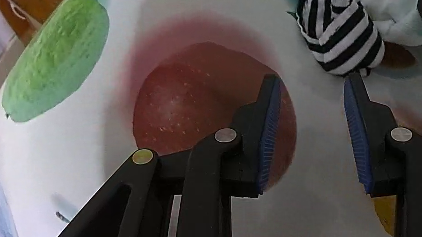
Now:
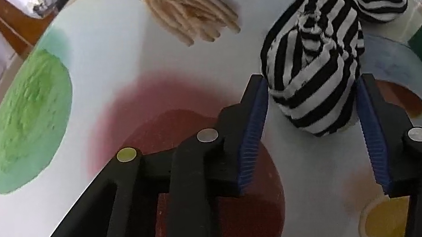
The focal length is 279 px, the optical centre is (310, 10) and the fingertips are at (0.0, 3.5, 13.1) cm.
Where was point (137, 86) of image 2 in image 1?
[170, 21]
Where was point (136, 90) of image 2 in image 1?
[169, 25]
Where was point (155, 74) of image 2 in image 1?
[186, 13]
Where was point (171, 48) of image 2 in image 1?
out of view
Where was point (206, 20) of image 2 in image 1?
out of view
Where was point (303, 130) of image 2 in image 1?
[330, 73]
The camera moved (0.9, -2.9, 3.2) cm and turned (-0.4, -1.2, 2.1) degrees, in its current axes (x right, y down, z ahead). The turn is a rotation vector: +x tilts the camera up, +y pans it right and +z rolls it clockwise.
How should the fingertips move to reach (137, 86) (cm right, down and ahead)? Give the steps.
Match in image 1: (170, 21)
Lens distortion: too large to triangulate
Depth ≈ 11.6 cm
Right of the camera ≈ -8.6 cm
Down from the camera ≈ 3.8 cm
From the fingertips = (right, down, depth) - fingertips = (-8.6, 3.8, 11.6) - (0.0, 3.5, 13.1) = (-8.6, 0.3, -1.5) cm
If I closed now, would that point be between the fingertips? no
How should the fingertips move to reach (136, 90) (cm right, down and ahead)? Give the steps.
Match in image 1: (169, 25)
Lens distortion: too large to triangulate
Depth ≈ 11.4 cm
Right of the camera ≈ -8.6 cm
Down from the camera ≈ 4.0 cm
From the fingertips = (right, down, depth) - fingertips = (-8.6, 4.0, 11.4) - (0.0, 3.5, 13.1) = (-8.6, 0.5, -1.7) cm
If I closed now, would that point be between the fingertips? no
